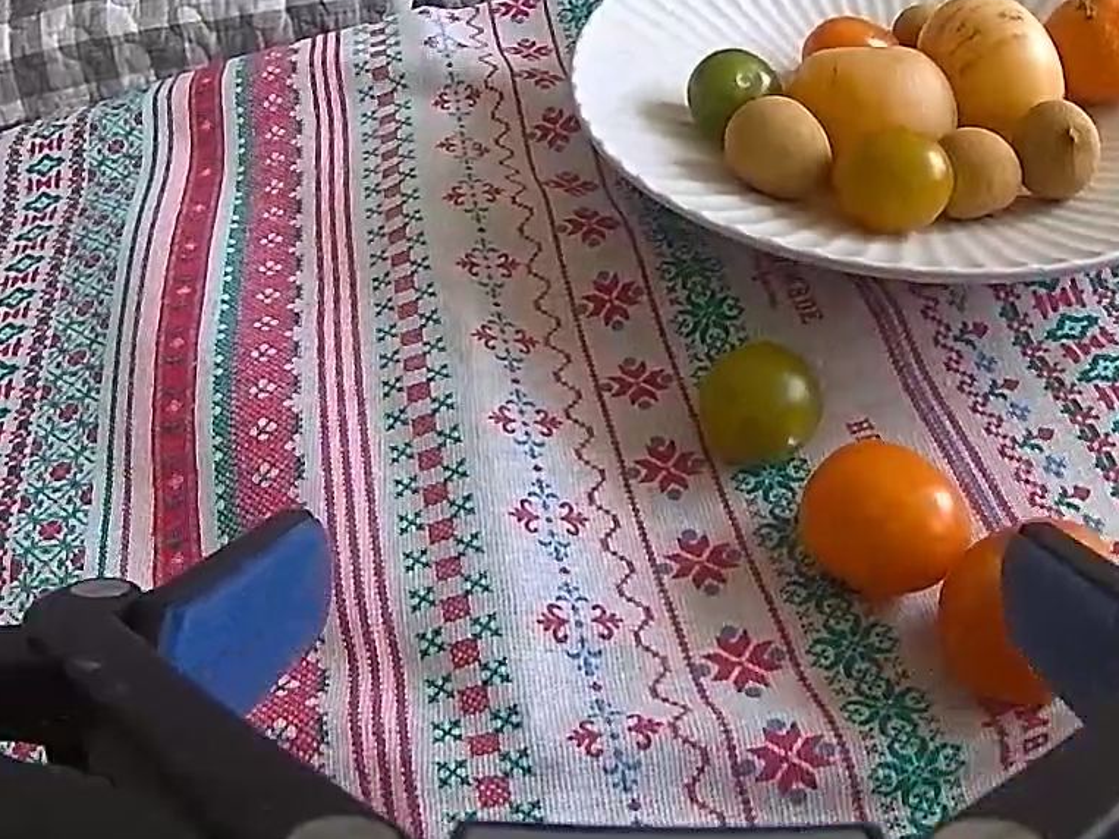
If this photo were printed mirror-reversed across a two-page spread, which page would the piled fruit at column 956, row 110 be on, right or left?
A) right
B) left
B

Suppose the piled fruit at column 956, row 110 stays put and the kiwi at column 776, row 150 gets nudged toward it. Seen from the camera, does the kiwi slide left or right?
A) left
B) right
B

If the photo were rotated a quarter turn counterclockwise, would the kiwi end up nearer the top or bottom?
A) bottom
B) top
B

